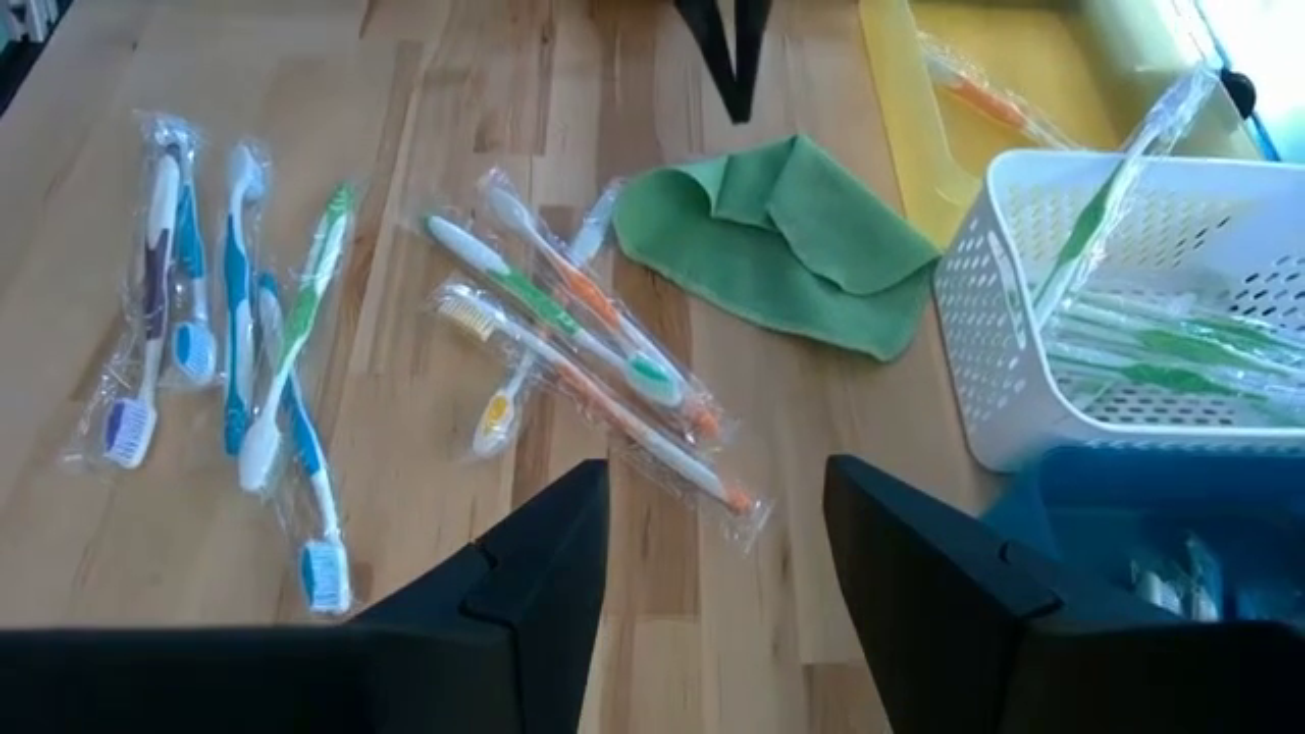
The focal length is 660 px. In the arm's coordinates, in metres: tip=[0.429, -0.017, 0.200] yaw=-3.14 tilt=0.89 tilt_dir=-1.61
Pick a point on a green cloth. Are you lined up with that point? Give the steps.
Green cloth: at (759, 225)
Where the gripper would land if lowered vertically: (665, 646)
Error right in the image ≈ 0.053 m
Error up in the image ≈ 0.229 m
Image right, in the arm's axes = (cos(yaw), sin(yaw)) = (cos(-3.14), sin(-3.14)) = (-1.000, -0.002)
Image up, in the arm's axes = (-sin(yaw), cos(yaw)) = (0.002, -1.000)
Move = error right · image right + error up · image up = 0.053 · (-1.000, -0.002) + 0.229 · (0.002, -1.000) = (-0.053, -0.229) m
New position = tip + move = (0.429, -0.017) + (-0.053, -0.229) = (0.376, -0.246) m
Length of the move = √((-0.053)² + (-0.229)²) = 0.235 m
Lined up (within 0.02 m)? 0.235 ≥ 0.02, so no
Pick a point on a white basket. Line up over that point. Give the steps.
White basket: at (1208, 241)
Where the gripper would land if lowered vertically: (665, 646)
Error right in the image ≈ 0.306 m
Error up in the image ≈ 0.212 m
Image right, in the arm's axes = (cos(yaw), sin(yaw)) = (cos(-3.14), sin(-3.14)) = (-1.000, -0.002)
Image up, in the arm's axes = (-sin(yaw), cos(yaw)) = (0.002, -1.000)
Move = error right · image right + error up · image up = 0.306 · (-1.000, -0.002) + 0.212 · (0.002, -1.000) = (-0.306, -0.213) m
New position = tip + move = (0.429, -0.017) + (-0.306, -0.213) = (0.123, -0.230) m
Length of the move = √((-0.306)² + (-0.213)²) = 0.373 m
Lined up before moving (within 0.02 m)? 0.373 ≥ 0.02, so no
